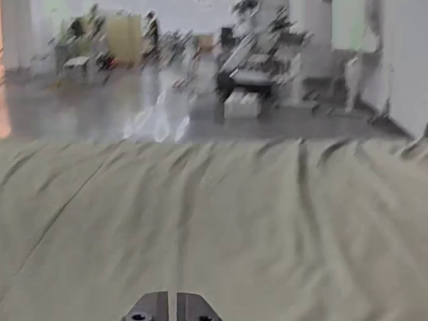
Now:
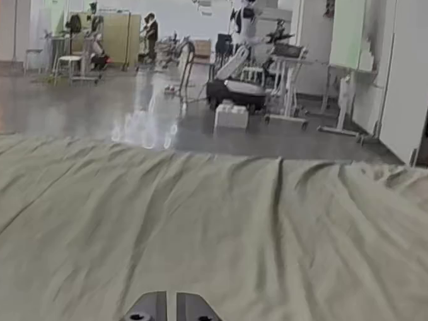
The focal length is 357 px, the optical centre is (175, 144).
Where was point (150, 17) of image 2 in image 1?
[151, 16]
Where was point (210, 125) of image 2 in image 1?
[221, 116]
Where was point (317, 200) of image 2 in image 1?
[339, 175]
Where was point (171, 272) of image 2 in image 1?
[215, 246]
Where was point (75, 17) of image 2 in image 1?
[77, 22]
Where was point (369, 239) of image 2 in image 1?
[391, 205]
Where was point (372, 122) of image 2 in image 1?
[381, 100]
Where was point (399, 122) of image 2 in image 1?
[408, 99]
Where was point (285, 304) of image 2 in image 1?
[324, 265]
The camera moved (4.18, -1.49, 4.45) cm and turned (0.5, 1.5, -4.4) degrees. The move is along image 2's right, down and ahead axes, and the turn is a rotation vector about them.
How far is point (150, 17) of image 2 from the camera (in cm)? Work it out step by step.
Same point in image 1: (151, 16)
Lens distortion: too large to triangulate
Depth by eye ~ 712.1 cm
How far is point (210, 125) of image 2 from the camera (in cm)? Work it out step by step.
Same point in image 1: (221, 116)
Lens distortion: small
Without the rotation = (221, 116) rotated by (-0.5, -1.5, 4.4) degrees = (213, 122)
Disparity in x = 213 - 210 = 3 px, too small to triangulate
Depth by eye ~ 364.5 cm
